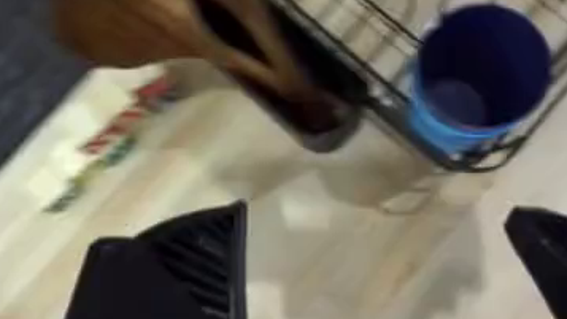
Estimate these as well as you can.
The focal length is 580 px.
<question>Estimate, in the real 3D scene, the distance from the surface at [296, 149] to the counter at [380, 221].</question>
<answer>About 3.5 inches.</answer>
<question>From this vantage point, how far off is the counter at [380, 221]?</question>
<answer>About 18.5 inches.</answer>
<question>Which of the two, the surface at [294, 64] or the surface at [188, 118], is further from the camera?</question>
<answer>The surface at [188, 118].</answer>
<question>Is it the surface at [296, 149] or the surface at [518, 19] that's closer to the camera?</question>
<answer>The surface at [518, 19].</answer>
